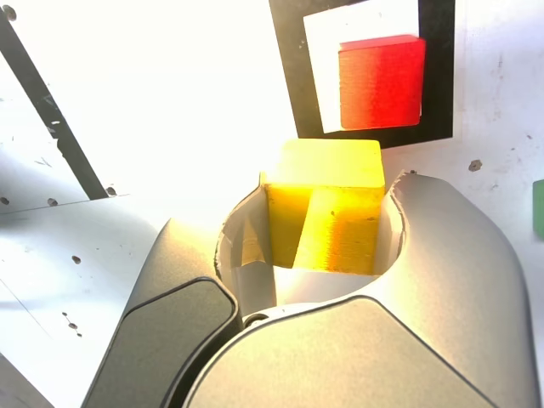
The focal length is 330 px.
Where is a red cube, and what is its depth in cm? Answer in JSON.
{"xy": [382, 83], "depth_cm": 16.4}
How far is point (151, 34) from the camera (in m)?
0.208
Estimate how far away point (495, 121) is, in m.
0.201
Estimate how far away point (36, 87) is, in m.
0.240
